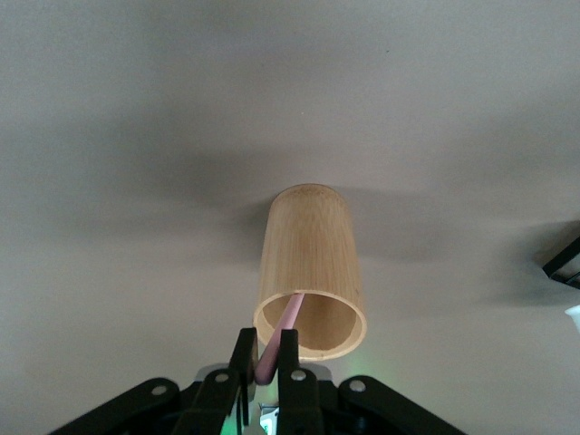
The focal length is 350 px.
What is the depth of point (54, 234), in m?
0.367
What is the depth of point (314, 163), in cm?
30.6
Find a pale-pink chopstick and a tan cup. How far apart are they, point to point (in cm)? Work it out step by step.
Pale-pink chopstick: pixel (265, 371), depth ~ 14.6 cm
Tan cup: pixel (309, 254), depth ~ 25.6 cm
Offset across the image ~ 4.5 cm
Depth offset = 25.6 - 14.6 = 11.0 cm
Straight-line distance = sqrt(offset across the image**2 + depth offset**2) = sqrt(4.5**2 + 11.0**2) = 11.9 cm
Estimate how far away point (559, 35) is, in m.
0.236
